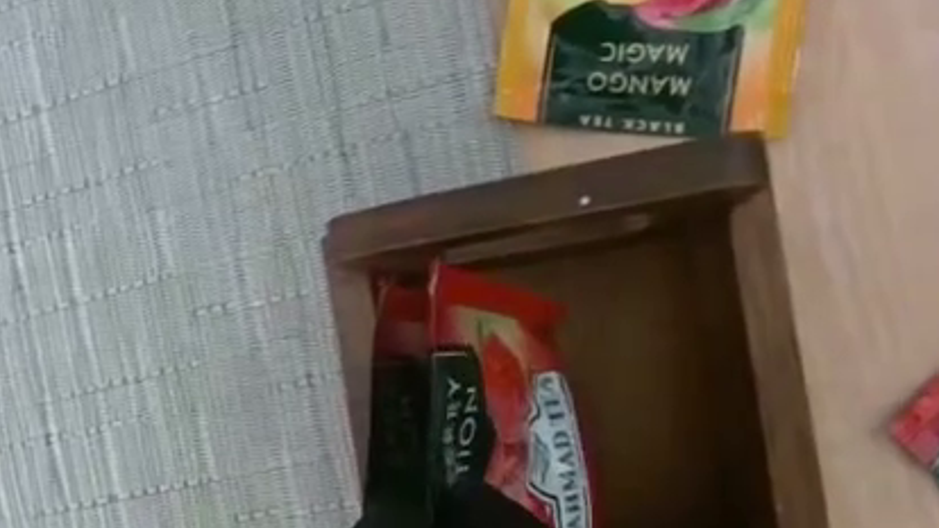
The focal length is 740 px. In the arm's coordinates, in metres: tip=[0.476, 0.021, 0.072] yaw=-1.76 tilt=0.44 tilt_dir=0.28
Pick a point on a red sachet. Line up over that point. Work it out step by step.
Red sachet: pixel (515, 413)
Where the gripper would land: (465, 460)
Offset right in the image ≈ 0.013 m
Offset up in the image ≈ 0.013 m
Image right, in the arm's axes = (cos(yaw), sin(yaw)) = (cos(-1.76), sin(-1.76)) = (-0.188, -0.982)
Image up, in the arm's axes = (-sin(yaw), cos(yaw)) = (0.982, -0.188)
Move = offset right × image right + offset up × image up = 0.013 × (-0.188, -0.982) + 0.013 × (0.982, -0.188) = (0.010, -0.015) m
Goal = tip + move = (0.476, 0.021) + (0.010, -0.015) = (0.486, 0.006) m
Distance to move = √(0.010² + (-0.015)²) = 0.018 m
Lined up before moving (within 0.02 m)? 0.018 < 0.02, so yes
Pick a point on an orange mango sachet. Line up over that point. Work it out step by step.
Orange mango sachet: pixel (652, 37)
Where the gripper would land: (465, 460)
Offset right in the image ≈ 0.044 m
Offset up in the image ≈ 0.098 m
Image right, in the arm's axes = (cos(yaw), sin(yaw)) = (cos(-1.76), sin(-1.76)) = (-0.188, -0.982)
Image up, in the arm's axes = (-sin(yaw), cos(yaw)) = (0.982, -0.188)
Move = offset right × image right + offset up × image up = 0.044 × (-0.188, -0.982) + 0.098 × (0.982, -0.188) = (0.088, -0.062) m
Goal = tip + move = (0.476, 0.021) + (0.088, -0.062) = (0.564, -0.041) m
Distance to move = √(0.088² + (-0.062)²) = 0.108 m
Lined up before moving (within 0.02 m)? 0.108 ≥ 0.02, so no
